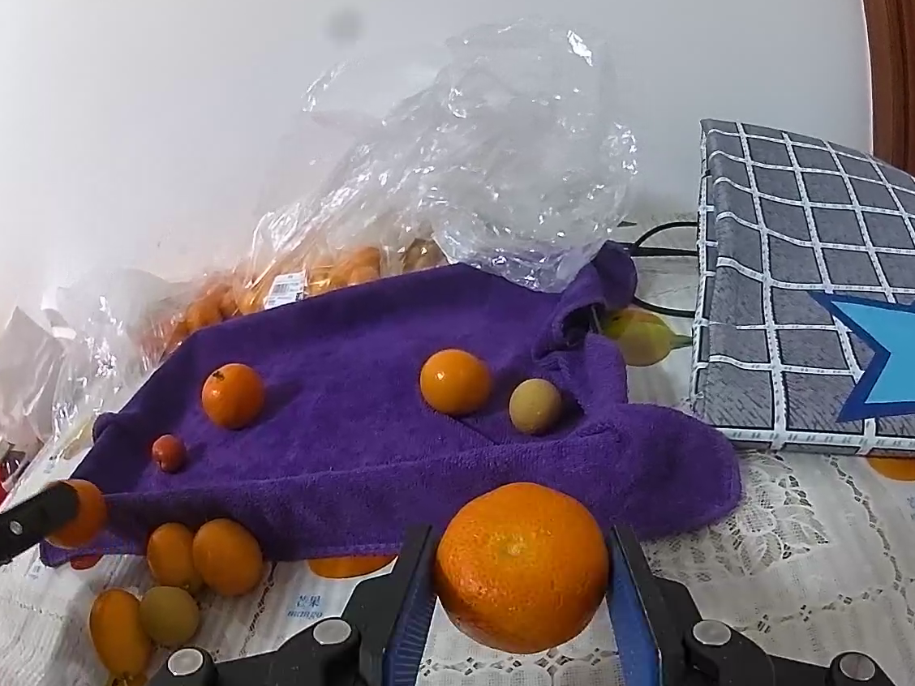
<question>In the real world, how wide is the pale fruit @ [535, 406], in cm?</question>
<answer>2.3 centimetres</answer>
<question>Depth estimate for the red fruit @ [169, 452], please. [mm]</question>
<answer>252 millimetres</answer>
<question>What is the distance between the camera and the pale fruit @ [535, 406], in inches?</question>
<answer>8.6 inches</answer>
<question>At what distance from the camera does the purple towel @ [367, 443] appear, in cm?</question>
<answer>24.3 centimetres</answer>
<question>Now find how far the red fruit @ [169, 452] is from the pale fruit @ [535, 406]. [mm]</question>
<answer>228 millimetres</answer>
